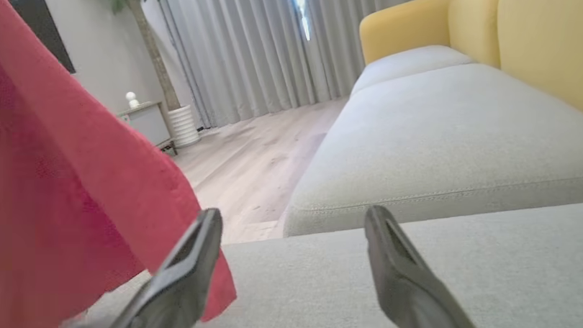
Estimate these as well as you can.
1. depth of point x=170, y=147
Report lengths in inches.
Roughly 129.6 inches from the viewpoint.
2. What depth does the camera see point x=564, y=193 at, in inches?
Looks like 18.5 inches.
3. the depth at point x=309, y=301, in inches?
About 11.5 inches.
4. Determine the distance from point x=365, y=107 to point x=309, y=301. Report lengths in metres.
Just about 0.893 metres.
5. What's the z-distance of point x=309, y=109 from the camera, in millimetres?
It's about 3424 millimetres away.
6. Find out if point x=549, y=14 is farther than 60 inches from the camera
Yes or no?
no
